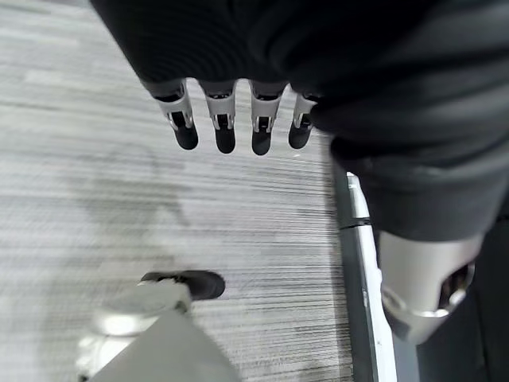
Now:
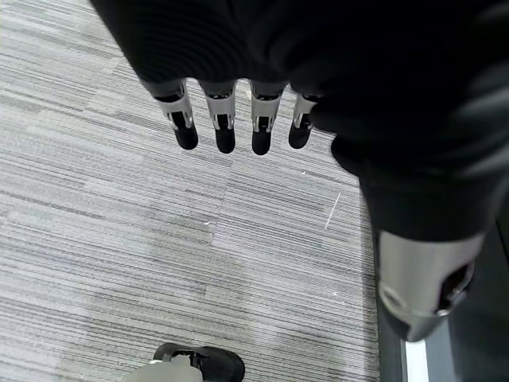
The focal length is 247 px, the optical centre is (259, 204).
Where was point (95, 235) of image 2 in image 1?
[61, 126]
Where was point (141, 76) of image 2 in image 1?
on the gripper
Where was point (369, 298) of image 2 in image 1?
[324, 153]
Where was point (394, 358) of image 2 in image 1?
[344, 188]
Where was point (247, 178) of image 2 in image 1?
hidden
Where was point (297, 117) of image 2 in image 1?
on the gripper
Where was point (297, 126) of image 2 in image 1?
on the gripper
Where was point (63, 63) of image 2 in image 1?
out of view
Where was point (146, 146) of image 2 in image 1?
[82, 29]
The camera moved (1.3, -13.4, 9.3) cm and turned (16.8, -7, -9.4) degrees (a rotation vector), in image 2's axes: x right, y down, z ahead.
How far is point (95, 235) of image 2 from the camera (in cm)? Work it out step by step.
Same point in image 1: (61, 126)
Lens distortion: small
With the camera's turn undone = (61, 126) rotated by (-16.8, 7, 9.4) degrees = (123, 179)
Parallax in y = 179 - 235 = -56 px
Pixels from centre = 179 - 204 = -25 px
Depth = (focal length × move down - pixels from centre × move ahead) / parallax = (247 × (-13.4) - (-25) × 9.3) / (-56) = (-3309.8 - (-232.5)) / (-56) = -3077.3 / (-56) = 55.0 cm
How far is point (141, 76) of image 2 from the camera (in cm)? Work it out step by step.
Same point in image 1: it moves with the camera, so can't triangulate
Estimated depth ≈ 8.7 cm
